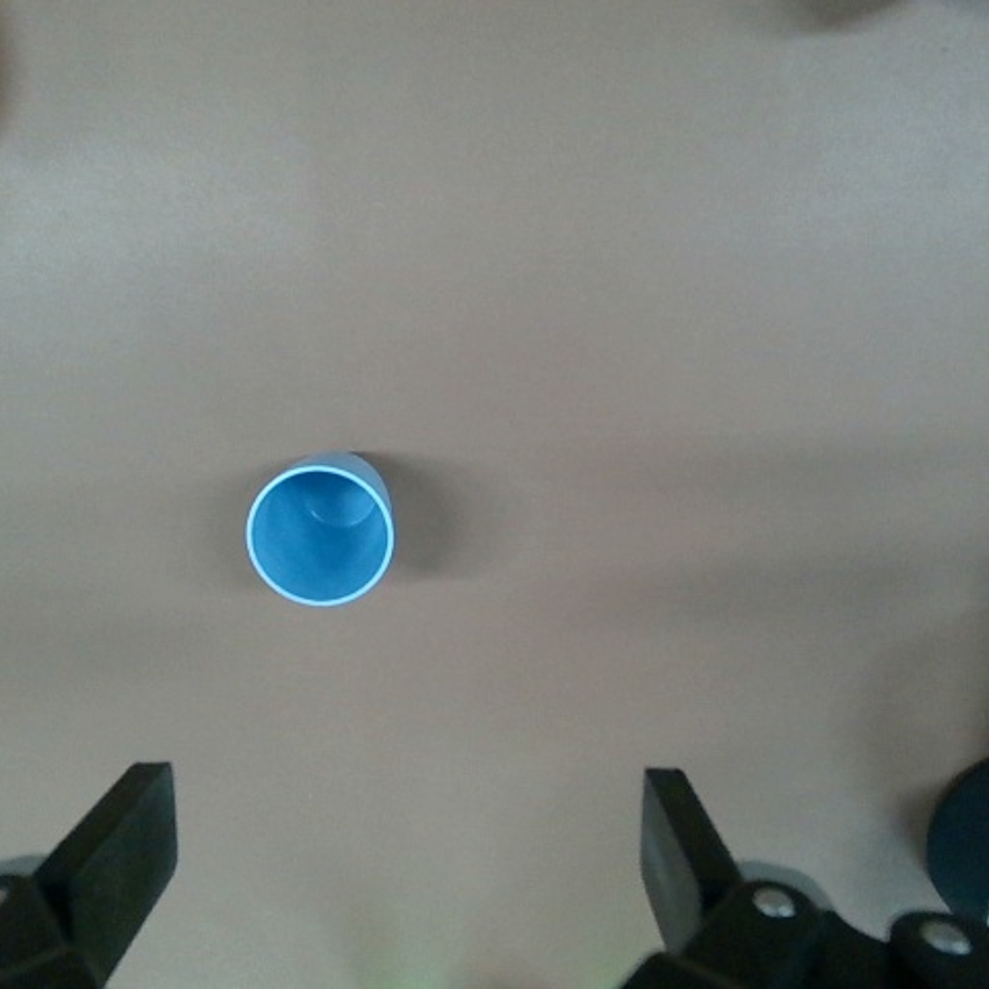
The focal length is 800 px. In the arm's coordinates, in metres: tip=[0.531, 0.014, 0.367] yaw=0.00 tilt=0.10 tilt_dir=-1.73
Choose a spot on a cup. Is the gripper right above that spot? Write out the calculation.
Cup: pixel (320, 534)
Spot straight below the gripper: (455, 466)
Error right in the image ≈ -0.089 m
Error up in the image ≈ -0.041 m
Image right, in the arm's axes = (cos(yaw), sin(yaw)) = (cos(0.00), sin(0.00)) = (1.000, 0.000)
Image up, in the arm's axes = (-sin(yaw), cos(yaw)) = (0.000, 1.000)
Move = error right · image right + error up · image up = -0.089 · (1.000, 0.000) + (-0.041) · (0.000, 1.000) = (-0.089, -0.041) m
New position = tip + move = (0.531, 0.014) + (-0.089, -0.041) = (0.442, -0.027) m
Distance to move = √((-0.089)² + (-0.041)²) = 0.098 m
Lined up (within 0.02 m)? 0.098 ≥ 0.02, so no
